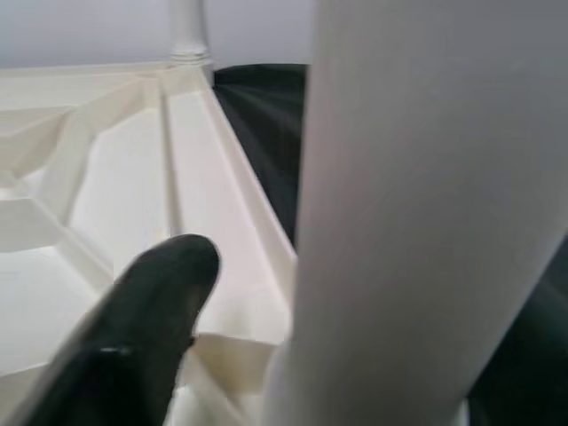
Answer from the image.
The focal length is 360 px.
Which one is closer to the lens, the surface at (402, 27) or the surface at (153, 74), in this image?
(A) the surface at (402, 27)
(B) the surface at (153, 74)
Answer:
(A) the surface at (402, 27)
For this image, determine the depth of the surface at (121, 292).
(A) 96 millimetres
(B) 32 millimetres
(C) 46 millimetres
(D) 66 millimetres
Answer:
(D) 66 millimetres
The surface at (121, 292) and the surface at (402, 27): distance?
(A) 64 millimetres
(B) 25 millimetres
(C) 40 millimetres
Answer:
(A) 64 millimetres
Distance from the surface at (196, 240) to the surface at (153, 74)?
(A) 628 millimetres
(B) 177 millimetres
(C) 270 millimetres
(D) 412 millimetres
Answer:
(D) 412 millimetres
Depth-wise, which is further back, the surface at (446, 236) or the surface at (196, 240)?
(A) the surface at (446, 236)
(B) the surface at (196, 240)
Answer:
(B) the surface at (196, 240)
